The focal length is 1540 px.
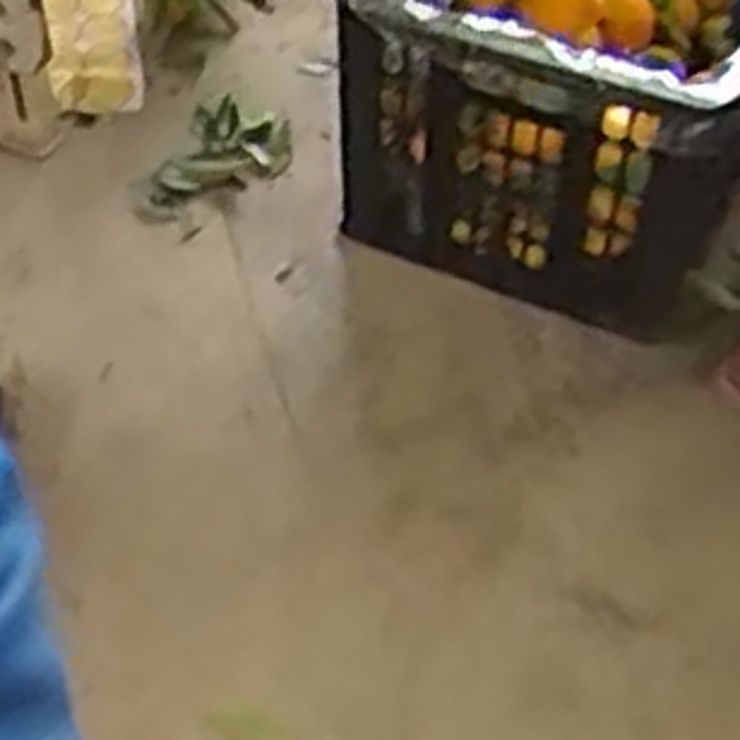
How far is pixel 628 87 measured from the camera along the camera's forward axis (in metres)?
1.275

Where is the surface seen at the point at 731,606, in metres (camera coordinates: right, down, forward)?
(0.298, 0.197, 1.319)

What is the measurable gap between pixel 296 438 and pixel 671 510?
0.339 meters

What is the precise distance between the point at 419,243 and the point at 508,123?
0.743 ft

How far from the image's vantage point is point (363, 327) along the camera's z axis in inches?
57.92

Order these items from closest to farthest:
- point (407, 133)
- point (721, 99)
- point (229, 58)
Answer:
point (721, 99)
point (407, 133)
point (229, 58)

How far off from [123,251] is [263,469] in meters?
0.328

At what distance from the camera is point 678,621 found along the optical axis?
4.304ft

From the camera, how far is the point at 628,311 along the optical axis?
1477 mm

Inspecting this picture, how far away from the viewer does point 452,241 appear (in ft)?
5.019

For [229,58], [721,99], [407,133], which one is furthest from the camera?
[229,58]

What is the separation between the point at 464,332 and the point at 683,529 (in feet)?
0.893

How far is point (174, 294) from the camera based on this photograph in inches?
61.79

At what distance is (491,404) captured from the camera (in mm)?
1425

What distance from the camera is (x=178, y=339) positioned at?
1.540 meters

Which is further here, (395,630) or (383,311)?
(383,311)

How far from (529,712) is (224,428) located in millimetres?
395

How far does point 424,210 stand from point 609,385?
248 millimetres

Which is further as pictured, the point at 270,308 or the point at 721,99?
the point at 270,308

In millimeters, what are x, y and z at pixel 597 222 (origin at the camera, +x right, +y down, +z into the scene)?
(204, -134, 1424)

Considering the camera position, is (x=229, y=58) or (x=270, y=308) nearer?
(x=270, y=308)

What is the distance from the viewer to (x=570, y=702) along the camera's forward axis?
1274 mm

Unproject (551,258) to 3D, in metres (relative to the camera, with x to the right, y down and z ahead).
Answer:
(0.170, -0.106, 1.487)
